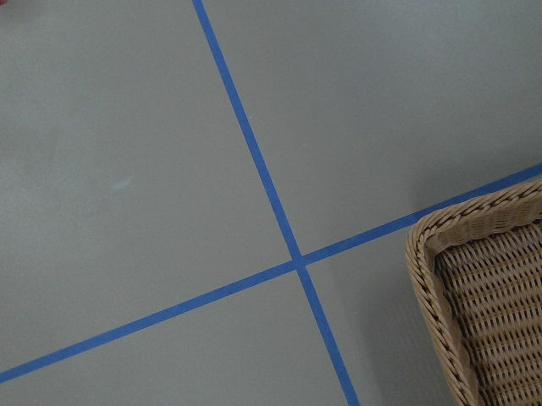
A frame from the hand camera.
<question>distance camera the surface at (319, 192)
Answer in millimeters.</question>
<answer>~402 mm</answer>
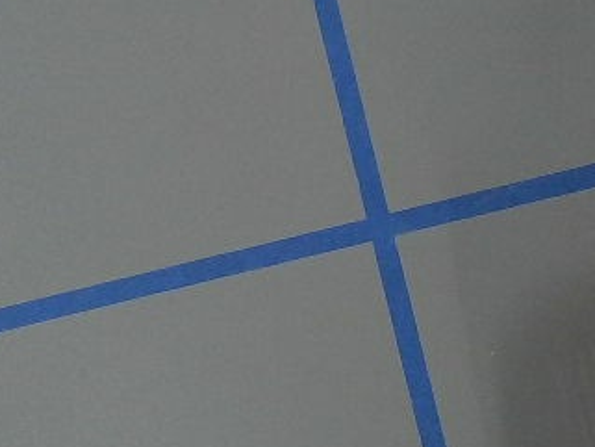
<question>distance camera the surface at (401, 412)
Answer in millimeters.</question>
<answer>~381 mm</answer>
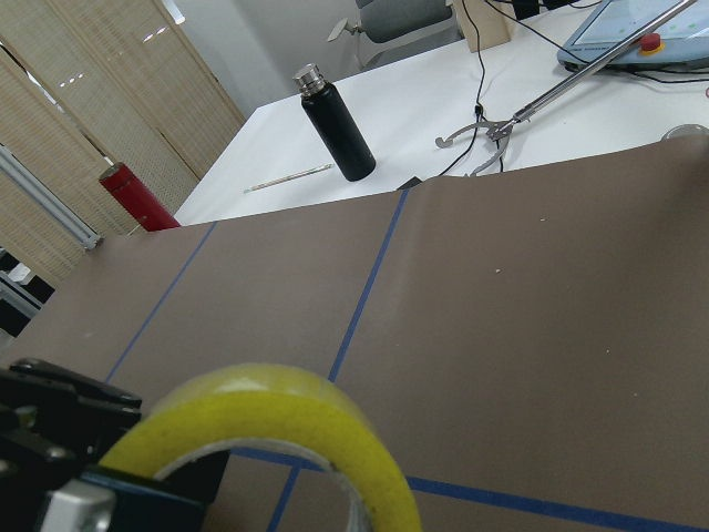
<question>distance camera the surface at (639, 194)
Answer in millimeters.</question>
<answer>~523 mm</answer>
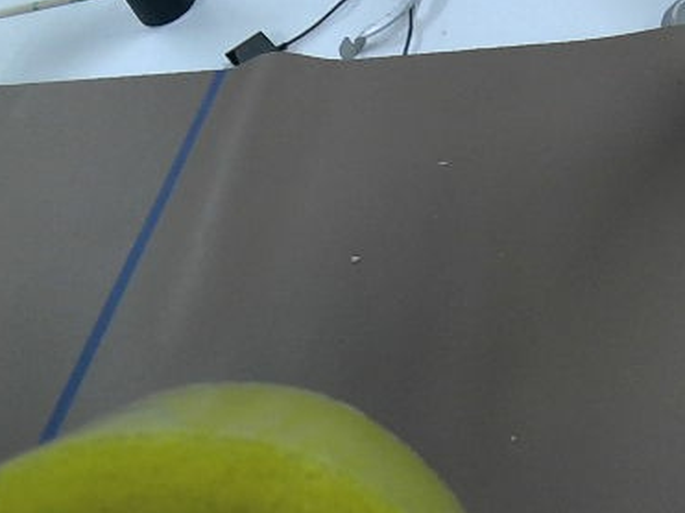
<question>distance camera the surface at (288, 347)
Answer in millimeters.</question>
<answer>~489 mm</answer>
